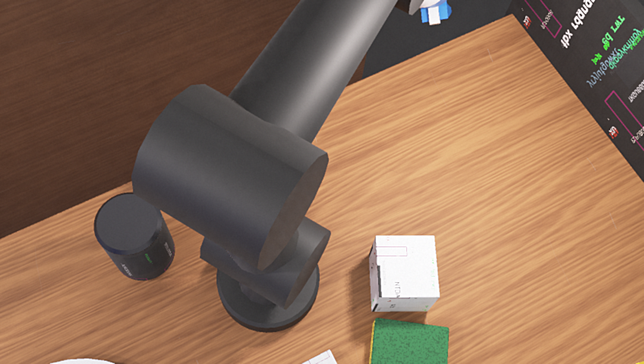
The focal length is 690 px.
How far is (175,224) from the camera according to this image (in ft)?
2.85

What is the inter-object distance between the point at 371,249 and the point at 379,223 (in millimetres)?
56

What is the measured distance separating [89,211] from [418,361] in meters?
0.45

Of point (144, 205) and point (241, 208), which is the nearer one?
point (241, 208)

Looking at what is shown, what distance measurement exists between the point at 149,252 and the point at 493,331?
42.0 cm

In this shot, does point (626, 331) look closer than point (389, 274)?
No

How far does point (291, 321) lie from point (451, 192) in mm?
279

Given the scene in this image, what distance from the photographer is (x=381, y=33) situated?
2099mm

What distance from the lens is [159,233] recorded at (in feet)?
2.48

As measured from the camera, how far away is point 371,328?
0.83 meters

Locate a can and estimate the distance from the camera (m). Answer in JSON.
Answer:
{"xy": [134, 236], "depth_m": 0.745}

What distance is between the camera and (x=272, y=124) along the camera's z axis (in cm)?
46.9

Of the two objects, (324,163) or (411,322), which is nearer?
(324,163)

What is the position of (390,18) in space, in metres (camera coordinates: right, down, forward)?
(0.213, -0.506, 2.124)

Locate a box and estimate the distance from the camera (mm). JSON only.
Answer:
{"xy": [403, 274], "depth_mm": 785}

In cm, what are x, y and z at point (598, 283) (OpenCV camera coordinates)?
(35.0, 12.9, 86.8)

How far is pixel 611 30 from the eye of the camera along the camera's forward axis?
861 mm

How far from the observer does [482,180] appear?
0.92 metres

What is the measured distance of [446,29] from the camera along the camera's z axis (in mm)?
2119
